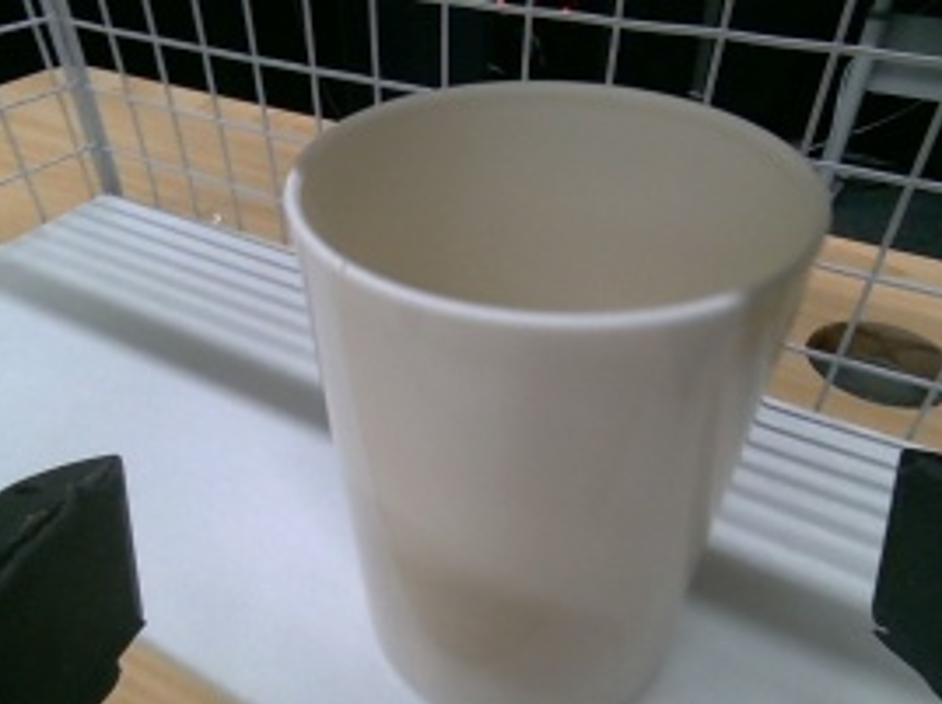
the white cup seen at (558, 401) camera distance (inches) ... 3.3
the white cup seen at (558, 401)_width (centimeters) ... 6.1
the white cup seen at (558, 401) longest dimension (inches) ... 4.5
